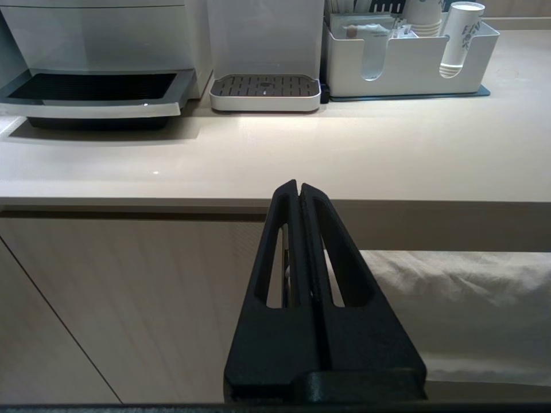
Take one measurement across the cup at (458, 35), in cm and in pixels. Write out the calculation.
Real size ~ 4.7 cm
Edge pixels: (443, 31), (471, 39)
Size in the image = sqrt((471 - 443)**2 + (39 - 31)**2) = 29 px
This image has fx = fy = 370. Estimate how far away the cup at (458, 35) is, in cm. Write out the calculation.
Distance = focal length * real size / size in the image = 370 * 4.7 / 29 = 60.0 cm
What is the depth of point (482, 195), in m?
0.462
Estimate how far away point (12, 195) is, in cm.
47.9
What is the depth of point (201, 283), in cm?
57.6
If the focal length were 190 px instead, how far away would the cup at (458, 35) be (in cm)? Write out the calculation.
Distance = focal length * real size / size in the image = 190 * 4.7 / 29 = 30.8 cm
